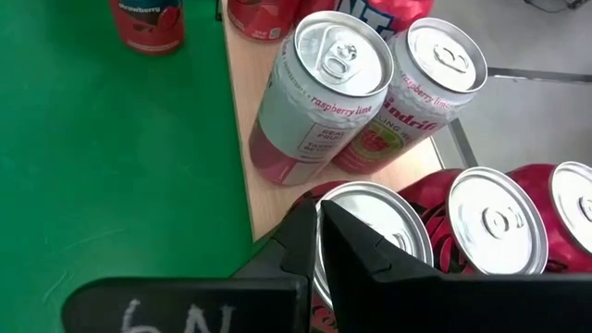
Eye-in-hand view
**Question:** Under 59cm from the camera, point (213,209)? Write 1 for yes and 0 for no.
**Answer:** 1

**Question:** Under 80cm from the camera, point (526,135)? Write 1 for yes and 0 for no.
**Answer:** 0

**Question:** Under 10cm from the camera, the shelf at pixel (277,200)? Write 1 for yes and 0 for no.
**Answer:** 0

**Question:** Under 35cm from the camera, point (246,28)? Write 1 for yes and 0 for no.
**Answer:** 1

